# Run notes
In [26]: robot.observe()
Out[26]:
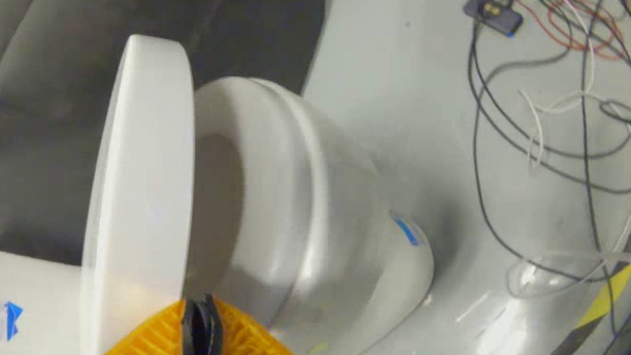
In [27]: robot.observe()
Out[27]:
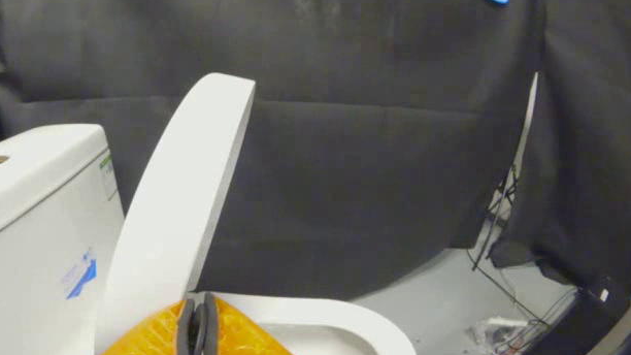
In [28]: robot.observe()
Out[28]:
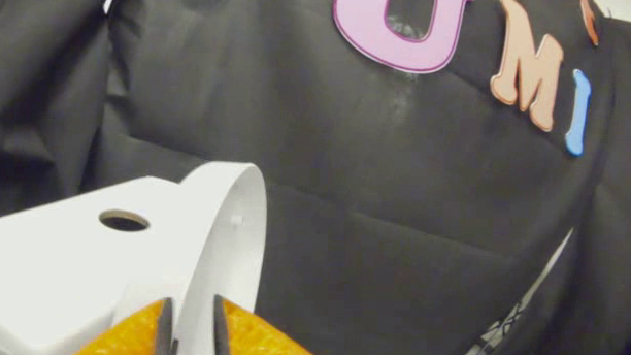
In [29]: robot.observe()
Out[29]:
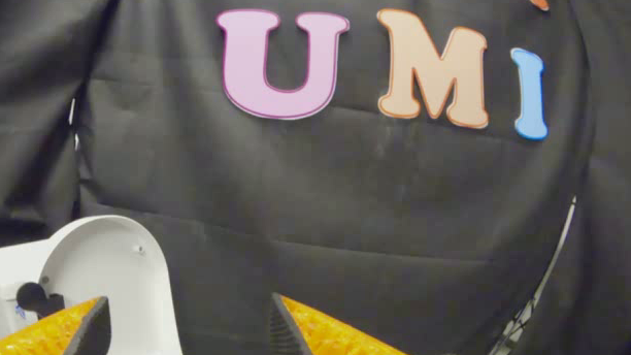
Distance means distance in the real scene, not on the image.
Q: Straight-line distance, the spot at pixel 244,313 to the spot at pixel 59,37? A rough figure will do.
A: Approximately 92 centimetres
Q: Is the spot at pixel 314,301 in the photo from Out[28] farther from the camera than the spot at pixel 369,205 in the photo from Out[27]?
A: No
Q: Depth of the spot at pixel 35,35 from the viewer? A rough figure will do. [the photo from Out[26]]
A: Approximately 41 centimetres
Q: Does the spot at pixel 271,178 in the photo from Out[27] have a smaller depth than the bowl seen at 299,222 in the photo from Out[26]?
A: No
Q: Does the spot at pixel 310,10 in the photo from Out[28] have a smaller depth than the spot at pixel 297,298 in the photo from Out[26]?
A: No
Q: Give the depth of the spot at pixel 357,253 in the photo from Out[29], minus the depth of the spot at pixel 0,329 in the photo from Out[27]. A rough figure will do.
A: 66 centimetres
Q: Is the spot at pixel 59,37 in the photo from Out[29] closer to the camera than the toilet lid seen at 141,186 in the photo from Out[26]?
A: No
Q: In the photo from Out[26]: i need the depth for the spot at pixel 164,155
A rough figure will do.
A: Approximately 13 centimetres
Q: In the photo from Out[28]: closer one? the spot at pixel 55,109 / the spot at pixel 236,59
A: The spot at pixel 55,109
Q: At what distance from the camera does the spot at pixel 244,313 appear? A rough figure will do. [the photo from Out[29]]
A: Approximately 81 centimetres
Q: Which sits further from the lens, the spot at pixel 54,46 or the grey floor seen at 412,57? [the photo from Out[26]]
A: The grey floor seen at 412,57
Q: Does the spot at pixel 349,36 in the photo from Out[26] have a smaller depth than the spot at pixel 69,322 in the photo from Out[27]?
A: No
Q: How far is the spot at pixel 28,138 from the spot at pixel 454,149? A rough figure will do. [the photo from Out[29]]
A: Approximately 100 centimetres
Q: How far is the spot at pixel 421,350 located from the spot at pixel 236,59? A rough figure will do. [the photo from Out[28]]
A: Approximately 101 centimetres
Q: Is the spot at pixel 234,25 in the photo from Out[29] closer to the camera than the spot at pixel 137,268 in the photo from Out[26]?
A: No
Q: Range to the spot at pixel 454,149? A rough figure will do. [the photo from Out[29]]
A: Approximately 83 centimetres
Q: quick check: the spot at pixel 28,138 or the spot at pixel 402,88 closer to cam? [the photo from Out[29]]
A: The spot at pixel 28,138
